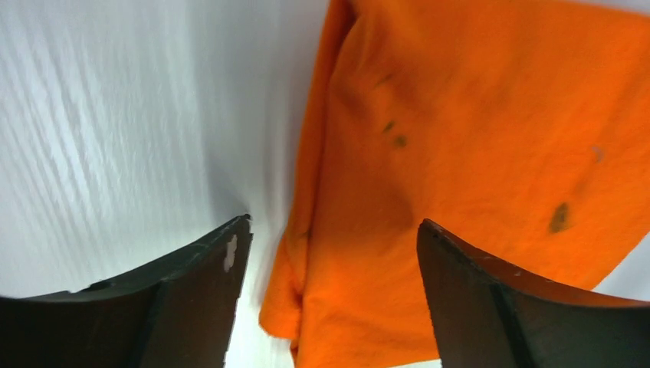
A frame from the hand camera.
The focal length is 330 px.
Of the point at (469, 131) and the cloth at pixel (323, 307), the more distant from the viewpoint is the cloth at pixel (323, 307).
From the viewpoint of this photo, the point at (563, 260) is two hundred five millimetres away.
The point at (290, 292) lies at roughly one hundred sixty-eight millimetres from the camera.
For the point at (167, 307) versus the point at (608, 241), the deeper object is the point at (608, 241).
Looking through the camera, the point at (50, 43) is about one hundred three millimetres away.
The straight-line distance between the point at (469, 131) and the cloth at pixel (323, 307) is one hundred twelve millimetres.
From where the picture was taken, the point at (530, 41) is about one hundred thirty-one millimetres away.
